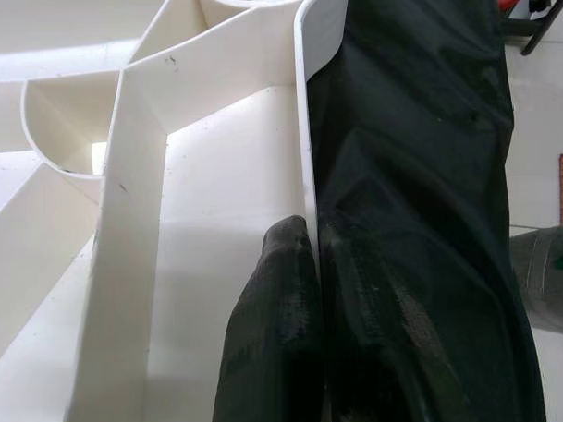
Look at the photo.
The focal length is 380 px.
Query: Is the surface at column 295, row 240 farther from the camera than the surface at column 142, row 403, or is it the other way around?
(a) the surface at column 142, row 403
(b) the surface at column 295, row 240
Result: (a)
Query: Which is at less depth: the surface at column 89, row 307 or the surface at column 410, row 61?
(a) the surface at column 410, row 61
(b) the surface at column 89, row 307
Result: (b)
Query: Give me the range from the camera to the surface at column 349, row 225.
(a) 8 centimetres
(b) 17 centimetres
(c) 37 centimetres
Result: (a)
Query: Work out how far the surface at column 232, row 70 is from the camera's viewpoint.
(a) 7 centimetres
(b) 3 centimetres
(c) 15 centimetres
Result: (c)
Query: distance from the surface at column 410, row 61 to the surface at column 91, row 325?
(a) 16 centimetres
(b) 4 centimetres
(c) 8 centimetres
Result: (a)
Query: In this picture, how far from the camera is the surface at column 91, row 325?
(a) 5 centimetres
(b) 10 centimetres
Result: (b)
